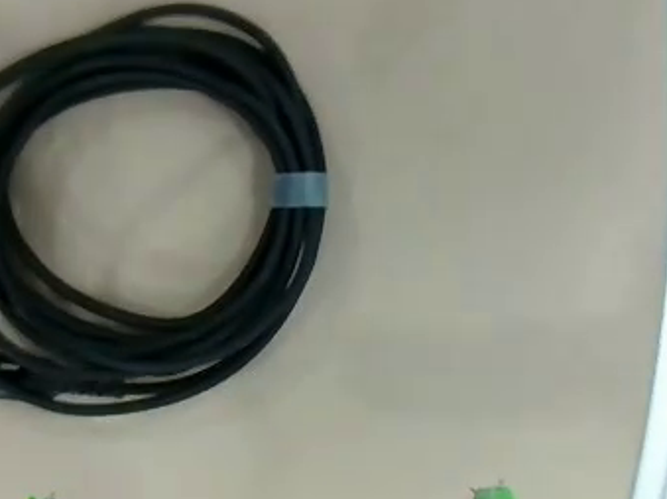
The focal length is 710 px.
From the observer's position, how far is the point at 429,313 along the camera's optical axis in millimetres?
253

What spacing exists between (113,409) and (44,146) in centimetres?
9.2

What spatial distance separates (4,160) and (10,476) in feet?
0.377

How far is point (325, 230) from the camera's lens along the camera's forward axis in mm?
245

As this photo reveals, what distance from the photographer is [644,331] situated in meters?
0.268

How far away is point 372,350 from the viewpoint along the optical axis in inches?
9.85

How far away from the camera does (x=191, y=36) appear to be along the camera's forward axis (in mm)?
222

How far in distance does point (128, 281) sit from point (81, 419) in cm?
5.3

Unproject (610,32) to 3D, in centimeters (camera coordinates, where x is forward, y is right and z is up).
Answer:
(25.7, 10.9, 8.6)

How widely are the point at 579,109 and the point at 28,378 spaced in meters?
0.221

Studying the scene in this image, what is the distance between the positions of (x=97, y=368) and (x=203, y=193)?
0.069 meters

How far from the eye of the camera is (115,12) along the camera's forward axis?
0.748 feet

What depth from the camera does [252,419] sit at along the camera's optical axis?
9.65 inches

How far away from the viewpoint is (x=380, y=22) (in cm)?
24.3

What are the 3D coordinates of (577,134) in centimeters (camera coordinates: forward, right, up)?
(25.7, 9.2, 4.5)

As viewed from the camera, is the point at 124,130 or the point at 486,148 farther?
the point at 486,148

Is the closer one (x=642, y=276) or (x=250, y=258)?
(x=250, y=258)

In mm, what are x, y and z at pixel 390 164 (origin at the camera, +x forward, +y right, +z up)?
(247, 20, 30)

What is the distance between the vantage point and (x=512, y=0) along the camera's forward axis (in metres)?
0.250

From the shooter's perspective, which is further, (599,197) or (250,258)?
(599,197)

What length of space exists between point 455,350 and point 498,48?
4.40 inches
